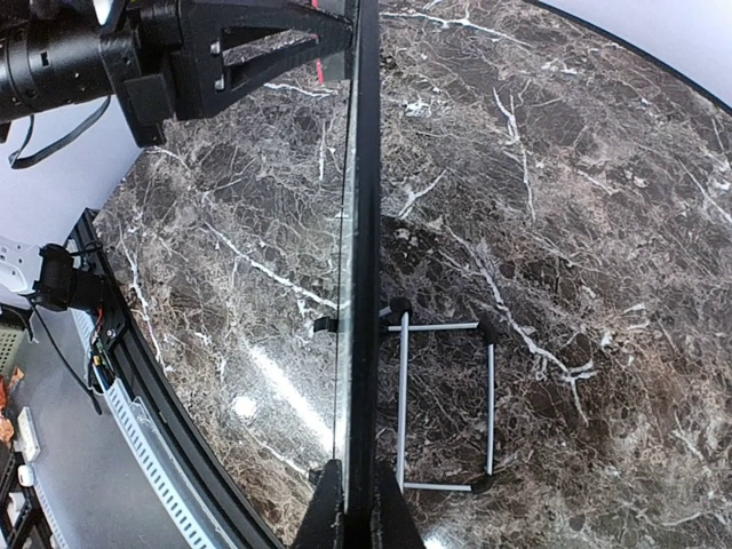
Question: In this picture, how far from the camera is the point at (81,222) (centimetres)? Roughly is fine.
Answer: Somewhere near 63 centimetres.

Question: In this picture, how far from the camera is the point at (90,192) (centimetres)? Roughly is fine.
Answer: Somewhere near 63 centimetres.

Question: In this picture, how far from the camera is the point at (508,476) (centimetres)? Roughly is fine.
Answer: Somewhere near 30 centimetres.

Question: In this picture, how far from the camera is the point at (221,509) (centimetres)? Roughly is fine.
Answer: Somewhere near 38 centimetres.

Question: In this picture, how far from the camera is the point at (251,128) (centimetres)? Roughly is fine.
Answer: Somewhere near 51 centimetres.

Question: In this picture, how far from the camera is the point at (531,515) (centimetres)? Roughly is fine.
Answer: Somewhere near 28 centimetres.

